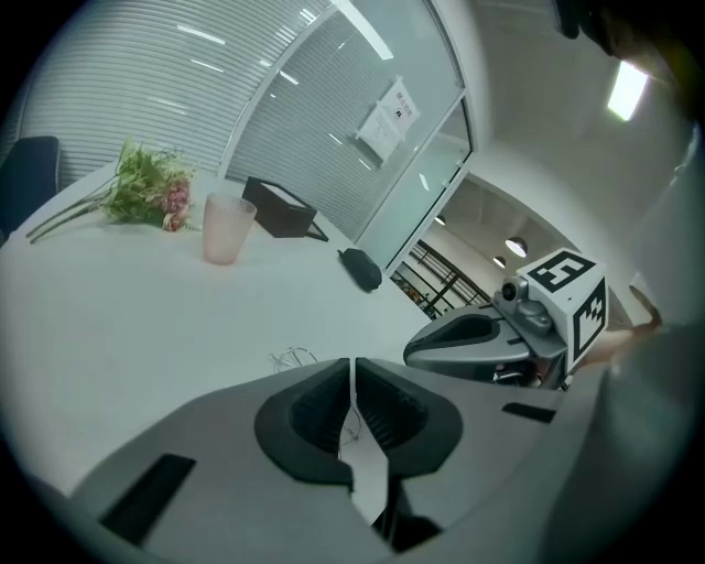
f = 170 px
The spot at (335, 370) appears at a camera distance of 88 millimeters.
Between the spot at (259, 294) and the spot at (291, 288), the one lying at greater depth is the spot at (291, 288).
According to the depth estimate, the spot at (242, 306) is 200 millimeters from the camera.
